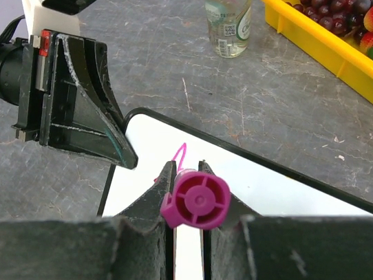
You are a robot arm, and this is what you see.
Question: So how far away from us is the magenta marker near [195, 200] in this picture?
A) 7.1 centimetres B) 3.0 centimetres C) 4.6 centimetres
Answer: A

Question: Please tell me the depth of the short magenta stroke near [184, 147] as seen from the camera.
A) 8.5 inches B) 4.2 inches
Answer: A

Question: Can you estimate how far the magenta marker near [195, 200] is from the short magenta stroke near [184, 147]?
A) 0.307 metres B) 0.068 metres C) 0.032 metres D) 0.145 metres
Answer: D

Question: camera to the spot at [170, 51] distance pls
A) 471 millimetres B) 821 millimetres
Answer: A

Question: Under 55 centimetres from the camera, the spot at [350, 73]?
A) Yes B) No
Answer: A

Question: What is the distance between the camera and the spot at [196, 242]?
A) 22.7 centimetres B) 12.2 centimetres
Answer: A

